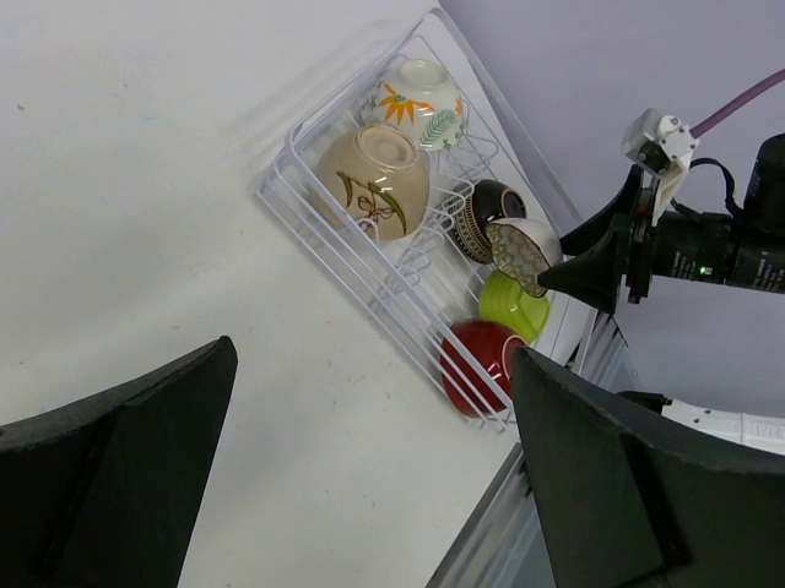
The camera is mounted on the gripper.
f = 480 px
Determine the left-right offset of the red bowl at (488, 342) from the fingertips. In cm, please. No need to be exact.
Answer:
11 to the right
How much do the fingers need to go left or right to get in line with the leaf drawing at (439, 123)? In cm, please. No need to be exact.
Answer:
5 to the right
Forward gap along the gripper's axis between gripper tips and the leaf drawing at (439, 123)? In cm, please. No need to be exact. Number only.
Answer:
38
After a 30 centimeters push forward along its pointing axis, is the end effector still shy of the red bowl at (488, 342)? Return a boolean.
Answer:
False
